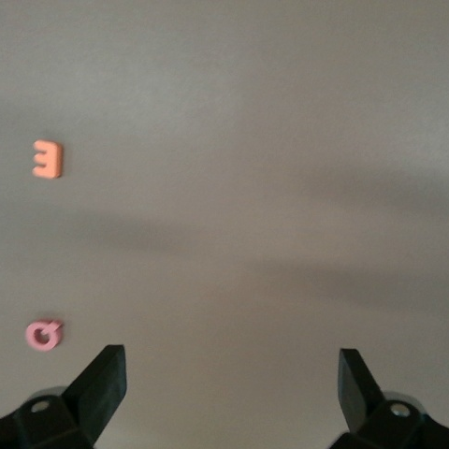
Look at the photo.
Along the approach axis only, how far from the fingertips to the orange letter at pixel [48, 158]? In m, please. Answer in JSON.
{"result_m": 0.169}
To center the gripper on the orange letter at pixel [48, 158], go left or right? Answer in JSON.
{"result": "left"}
